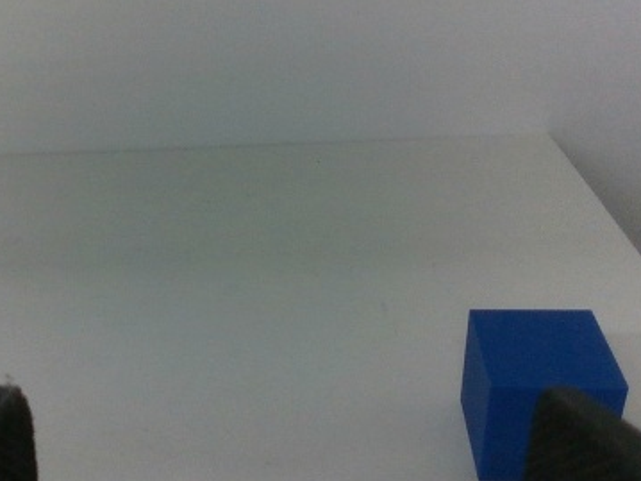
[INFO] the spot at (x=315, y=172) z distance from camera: 60.7 cm.
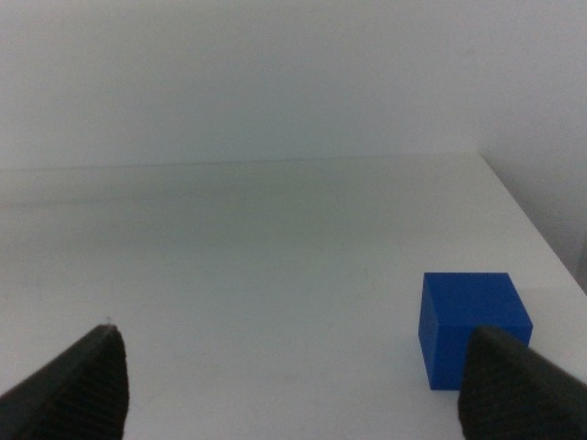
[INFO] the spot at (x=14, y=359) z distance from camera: 36.4 cm.
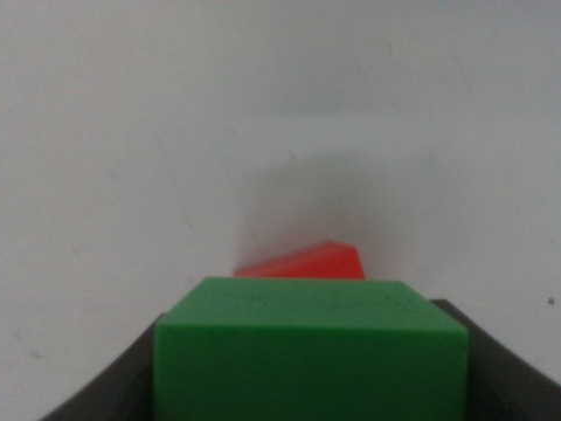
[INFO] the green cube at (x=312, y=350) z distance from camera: 10.0 cm.
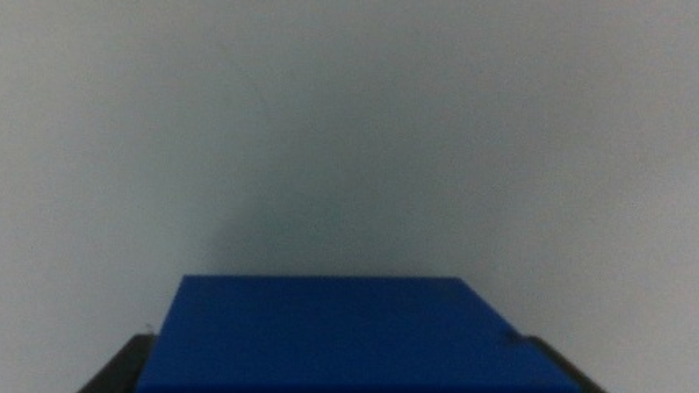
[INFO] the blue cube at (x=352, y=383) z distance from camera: 9.7 cm.
